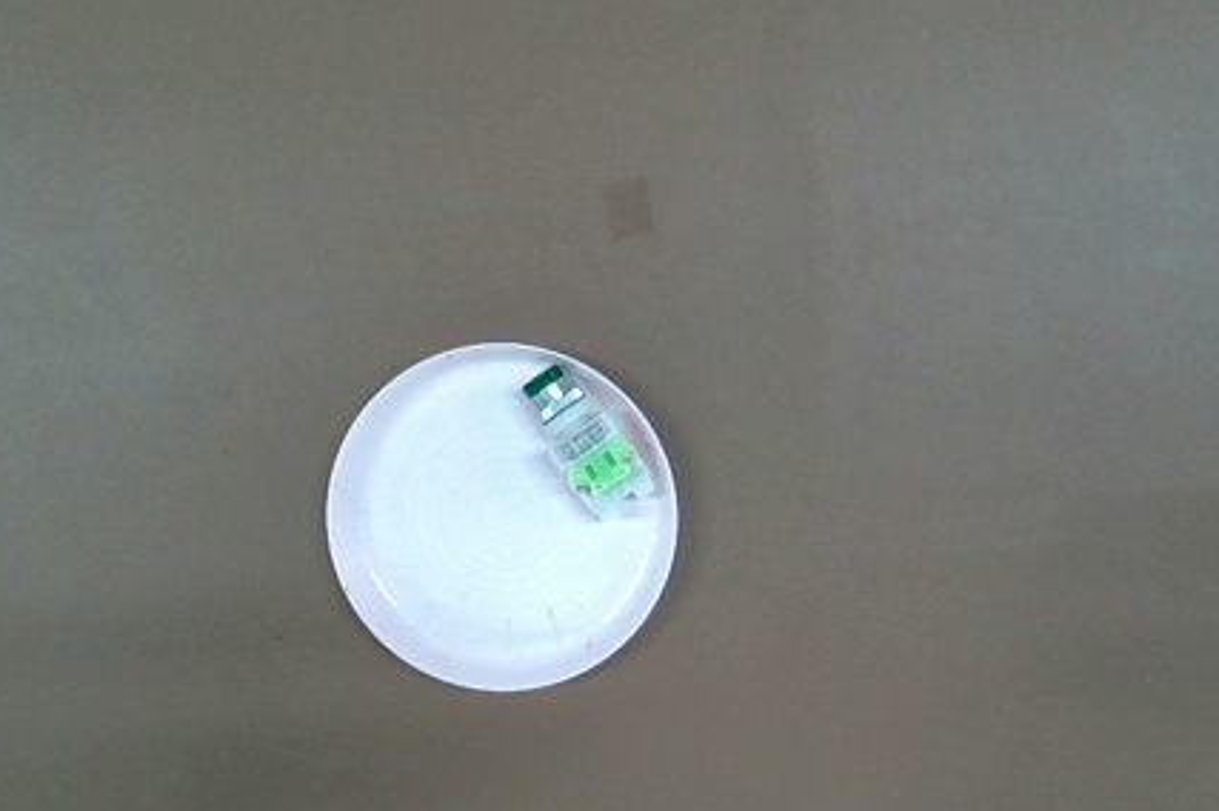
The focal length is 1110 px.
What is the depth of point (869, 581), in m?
0.603
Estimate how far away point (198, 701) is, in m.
0.607
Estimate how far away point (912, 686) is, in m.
0.607
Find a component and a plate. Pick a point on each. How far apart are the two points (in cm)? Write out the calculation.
Component: pixel (580, 441), depth ≈ 56.9 cm
Plate: pixel (461, 555), depth ≈ 59.9 cm
Difference in the image plane ≈ 9.0 cm
Depth difference = 59.9 − 56.9 = 3.0 cm
Straight-line distance = √(difference in the image plane² + depth difference²) = √(9.0² + 3.0²) = 9.5 cm
